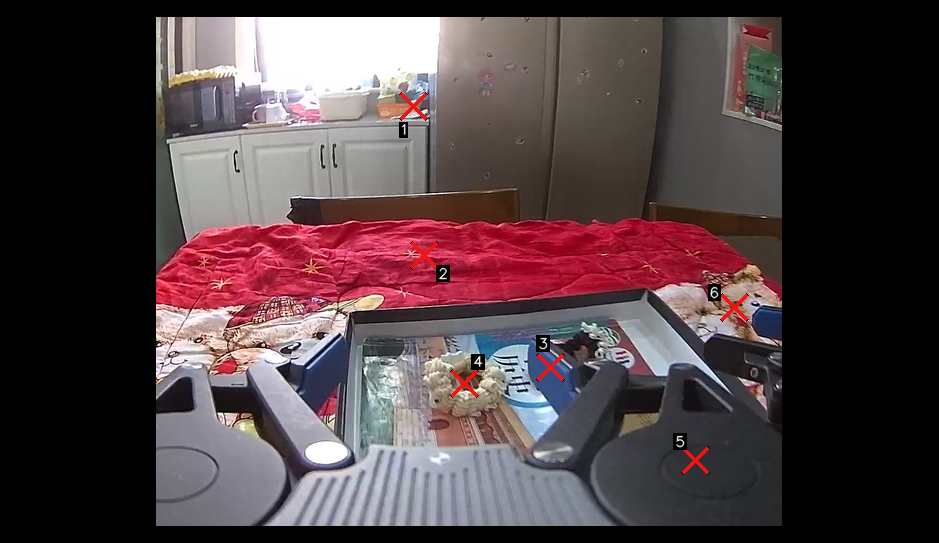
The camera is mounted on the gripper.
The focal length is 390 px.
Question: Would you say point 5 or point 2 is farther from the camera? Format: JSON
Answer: {"estimate": "point 2"}

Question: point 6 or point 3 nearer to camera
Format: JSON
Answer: {"estimate": "point 3"}

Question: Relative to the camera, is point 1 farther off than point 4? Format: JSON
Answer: {"estimate": true}

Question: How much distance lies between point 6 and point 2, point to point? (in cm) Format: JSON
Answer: {"estimate_cm": 43.4}

